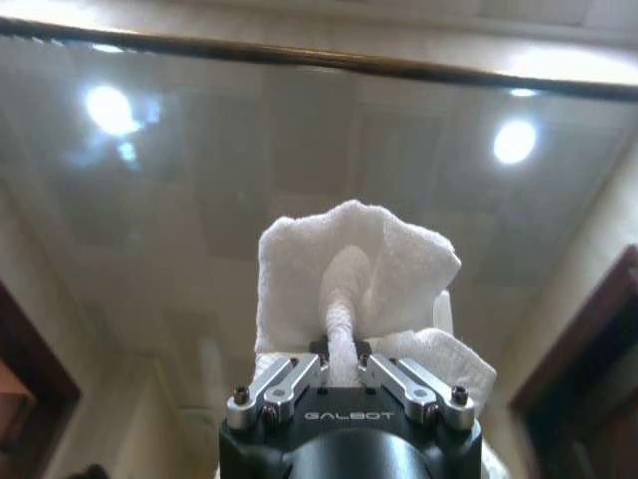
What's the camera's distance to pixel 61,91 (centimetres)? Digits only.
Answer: 96.3
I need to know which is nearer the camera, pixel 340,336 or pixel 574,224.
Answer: pixel 340,336
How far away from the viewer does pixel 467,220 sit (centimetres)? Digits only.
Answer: 116.4
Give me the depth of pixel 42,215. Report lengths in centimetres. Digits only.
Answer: 119.3
